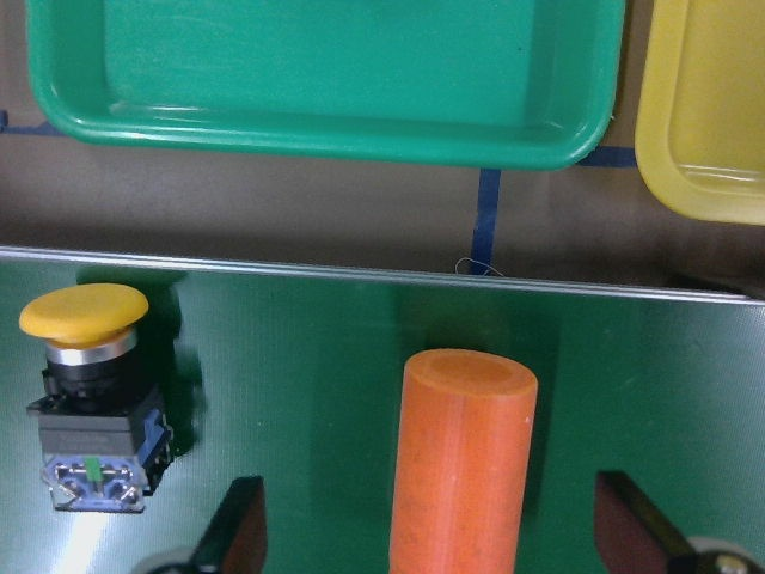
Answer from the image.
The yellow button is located 124 mm from the end effector's fingertips.
